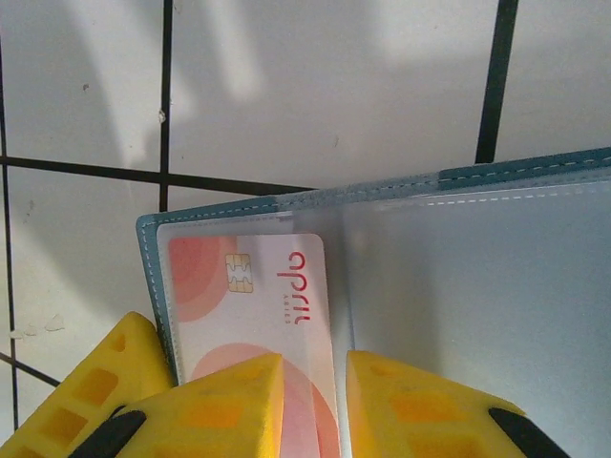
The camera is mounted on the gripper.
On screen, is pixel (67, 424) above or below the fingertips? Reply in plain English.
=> Pixel (67, 424) appears below the fingertips in the image.
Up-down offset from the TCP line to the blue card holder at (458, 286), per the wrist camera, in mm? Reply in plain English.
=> In the gripper frame, the vertical correction needed to align with the blue card holder is 23 mm up.
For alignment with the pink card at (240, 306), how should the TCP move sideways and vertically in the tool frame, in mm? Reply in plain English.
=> Aligning the claw with the pink card in the gripper's frame takes 22 mm to the left and 2 mm up.
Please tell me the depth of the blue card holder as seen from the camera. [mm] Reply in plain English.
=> The range from the camera to the blue card holder is 86 mm.
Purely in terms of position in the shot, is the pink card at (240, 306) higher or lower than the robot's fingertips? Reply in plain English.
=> The pink card at (240, 306) is higher in the shot.
